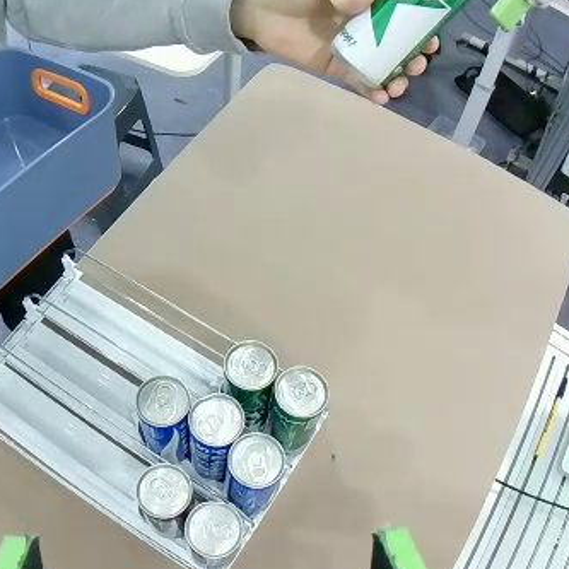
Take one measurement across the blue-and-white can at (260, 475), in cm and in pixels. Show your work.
Real span ≈ 4.7 cm
Opposite edges: (227, 468), (279, 480)
Span in pixels = √((279 − 227)² + (480 − 468)²) = 53 px
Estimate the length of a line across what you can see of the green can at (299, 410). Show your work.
Real span ≈ 4.6 cm
Opposite edges: (274, 398), (318, 420)
Span in pixels = √((318 − 274)² + (420 − 398)²) = 49 px
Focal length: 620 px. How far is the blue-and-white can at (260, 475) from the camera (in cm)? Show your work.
Distance from the camera = focal length × real span ÷ span in pixels = 620 × 4.7 ÷ 53 = 55.0 cm
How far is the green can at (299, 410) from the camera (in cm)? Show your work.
Distance from the camera = focal length × real span ÷ span in pixels = 620 × 4.6 ÷ 49 = 58.2 cm
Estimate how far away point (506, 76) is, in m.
2.351
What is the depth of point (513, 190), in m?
0.877
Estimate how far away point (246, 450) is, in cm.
54.3
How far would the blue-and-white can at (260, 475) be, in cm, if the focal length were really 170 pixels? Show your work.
Distance from the camera = focal length × real span ÷ span in pixels = 170 × 4.7 ÷ 53 = 15.1 cm
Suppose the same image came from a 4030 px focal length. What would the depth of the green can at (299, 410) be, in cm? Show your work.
Distance from the camera = focal length × real span ÷ span in pixels = 4030 × 4.6 ÷ 49 = 378.3 cm
